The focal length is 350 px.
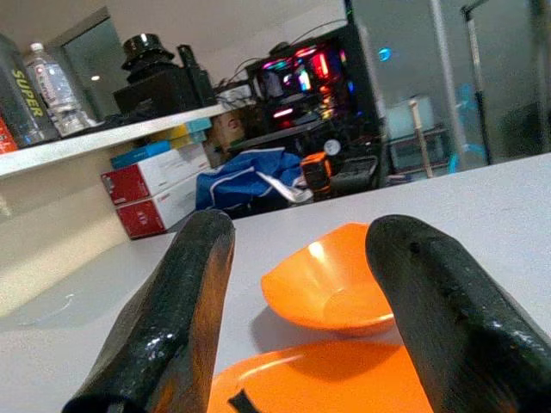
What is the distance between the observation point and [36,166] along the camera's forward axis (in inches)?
26.95

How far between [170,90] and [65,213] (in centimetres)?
45.8

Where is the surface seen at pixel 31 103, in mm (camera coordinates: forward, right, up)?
(692, -488, 199)

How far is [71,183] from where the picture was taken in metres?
0.88

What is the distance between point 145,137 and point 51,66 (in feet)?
0.92

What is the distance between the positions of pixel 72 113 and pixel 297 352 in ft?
2.80

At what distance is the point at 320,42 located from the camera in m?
1.11

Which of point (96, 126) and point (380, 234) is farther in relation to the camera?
point (96, 126)

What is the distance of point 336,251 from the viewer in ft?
1.38

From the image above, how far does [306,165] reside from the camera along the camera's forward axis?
0.83 meters

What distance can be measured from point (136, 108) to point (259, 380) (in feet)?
3.11

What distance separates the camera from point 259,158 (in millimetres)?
900

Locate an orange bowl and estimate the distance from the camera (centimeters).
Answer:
(332, 289), 39.6 centimeters

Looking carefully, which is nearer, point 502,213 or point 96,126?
point 502,213

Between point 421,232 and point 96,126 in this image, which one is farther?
point 96,126

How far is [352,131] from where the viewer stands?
42.15 inches

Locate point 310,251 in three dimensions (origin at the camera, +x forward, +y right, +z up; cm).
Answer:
(42.1, 4.1, -5.8)

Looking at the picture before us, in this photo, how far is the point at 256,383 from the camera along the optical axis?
0.981 feet
